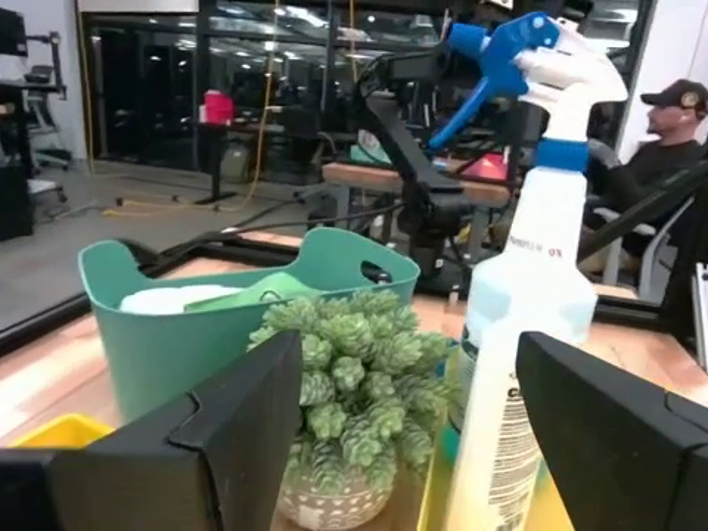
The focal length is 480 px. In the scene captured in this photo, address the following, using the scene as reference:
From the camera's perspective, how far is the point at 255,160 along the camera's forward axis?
188.60 inches

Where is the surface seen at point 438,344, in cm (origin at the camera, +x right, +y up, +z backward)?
(5.2, -4.8, -29.1)

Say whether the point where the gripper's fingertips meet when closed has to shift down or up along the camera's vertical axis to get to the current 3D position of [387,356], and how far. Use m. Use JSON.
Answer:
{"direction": "down", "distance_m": 0.032}

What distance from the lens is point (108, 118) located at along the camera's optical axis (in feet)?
17.186

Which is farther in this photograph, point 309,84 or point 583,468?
point 309,84

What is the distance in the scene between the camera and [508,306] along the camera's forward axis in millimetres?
311

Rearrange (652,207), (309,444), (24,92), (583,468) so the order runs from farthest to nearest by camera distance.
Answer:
(24,92) > (652,207) > (309,444) > (583,468)

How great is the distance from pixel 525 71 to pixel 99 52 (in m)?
5.859

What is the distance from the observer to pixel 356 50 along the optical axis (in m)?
4.539

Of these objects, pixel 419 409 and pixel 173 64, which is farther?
pixel 173 64

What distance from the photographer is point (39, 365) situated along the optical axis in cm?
46.0

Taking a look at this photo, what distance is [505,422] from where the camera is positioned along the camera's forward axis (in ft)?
0.958

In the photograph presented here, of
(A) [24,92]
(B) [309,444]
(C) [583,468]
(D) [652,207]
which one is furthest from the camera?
(A) [24,92]

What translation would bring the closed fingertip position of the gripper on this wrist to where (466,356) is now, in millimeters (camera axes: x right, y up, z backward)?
(67, -45, -233)

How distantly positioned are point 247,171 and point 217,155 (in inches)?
12.66

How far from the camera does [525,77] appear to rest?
0.975ft

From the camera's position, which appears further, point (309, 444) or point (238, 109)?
point (238, 109)

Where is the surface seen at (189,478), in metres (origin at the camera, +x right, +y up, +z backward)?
(-0.018, -0.024, -0.054)

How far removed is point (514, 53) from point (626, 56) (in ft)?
15.013

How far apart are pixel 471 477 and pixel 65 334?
447 millimetres

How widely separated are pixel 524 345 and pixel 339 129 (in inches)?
169.85

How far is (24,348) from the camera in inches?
19.03

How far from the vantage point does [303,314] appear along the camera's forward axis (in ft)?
0.956

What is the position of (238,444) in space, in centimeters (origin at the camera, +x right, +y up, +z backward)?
(-1.6, -2.5, -6.7)

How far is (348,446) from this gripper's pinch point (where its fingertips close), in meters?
0.159

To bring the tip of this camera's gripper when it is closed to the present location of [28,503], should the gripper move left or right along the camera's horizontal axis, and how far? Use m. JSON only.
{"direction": "left", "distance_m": 0.039}

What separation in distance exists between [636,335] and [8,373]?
737 millimetres
